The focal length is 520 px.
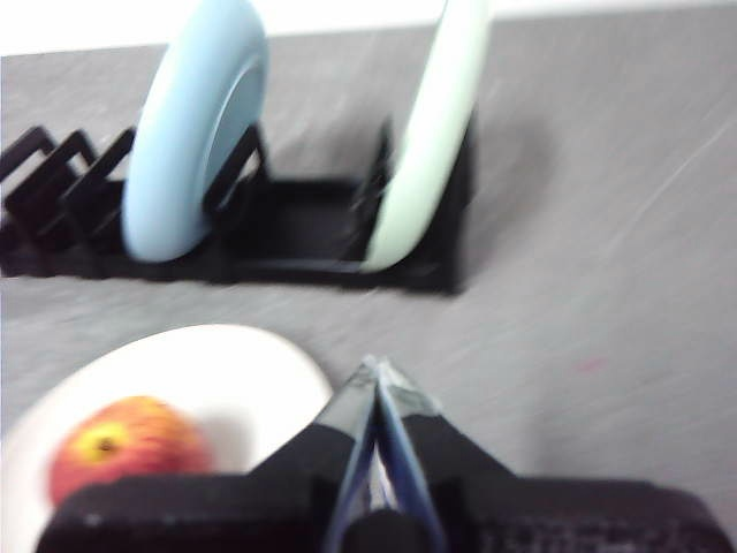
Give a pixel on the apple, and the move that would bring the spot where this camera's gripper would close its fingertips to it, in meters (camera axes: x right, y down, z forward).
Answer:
[121,453], offset (-0.119, 0.057, 0.108)

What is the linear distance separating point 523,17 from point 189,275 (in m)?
0.519

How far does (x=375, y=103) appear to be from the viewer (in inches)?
22.30

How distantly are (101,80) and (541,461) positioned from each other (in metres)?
0.745

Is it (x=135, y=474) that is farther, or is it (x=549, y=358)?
(x=549, y=358)

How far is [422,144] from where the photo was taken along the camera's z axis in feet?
0.820

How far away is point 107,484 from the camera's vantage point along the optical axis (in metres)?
0.056

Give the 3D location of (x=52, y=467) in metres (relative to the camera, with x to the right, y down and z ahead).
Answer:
(-0.155, 0.092, 0.248)

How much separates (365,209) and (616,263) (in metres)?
0.177

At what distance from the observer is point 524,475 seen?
0.272m

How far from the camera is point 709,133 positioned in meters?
0.439

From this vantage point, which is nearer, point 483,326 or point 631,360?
point 631,360

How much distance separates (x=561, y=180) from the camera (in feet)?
1.406

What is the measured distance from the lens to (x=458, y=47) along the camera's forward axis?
0.792 ft

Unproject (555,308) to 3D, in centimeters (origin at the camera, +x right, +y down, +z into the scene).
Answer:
(11.7, 2.2, 34.2)

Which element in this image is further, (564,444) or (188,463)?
(564,444)

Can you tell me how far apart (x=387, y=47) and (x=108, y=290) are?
0.442 meters

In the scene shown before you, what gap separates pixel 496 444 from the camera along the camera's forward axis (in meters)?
0.286

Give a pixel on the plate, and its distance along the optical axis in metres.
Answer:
(252, 375), 0.331 metres
